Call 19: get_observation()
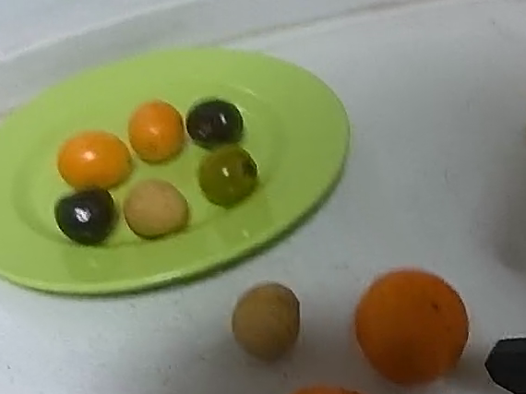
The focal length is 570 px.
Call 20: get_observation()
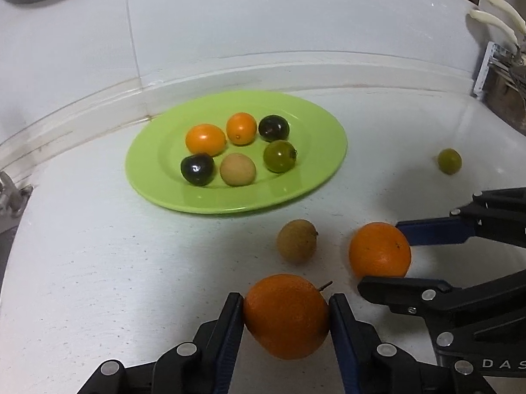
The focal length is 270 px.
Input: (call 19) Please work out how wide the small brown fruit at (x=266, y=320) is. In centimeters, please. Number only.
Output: 2.5
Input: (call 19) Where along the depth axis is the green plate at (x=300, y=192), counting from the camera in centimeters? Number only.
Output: 25.7
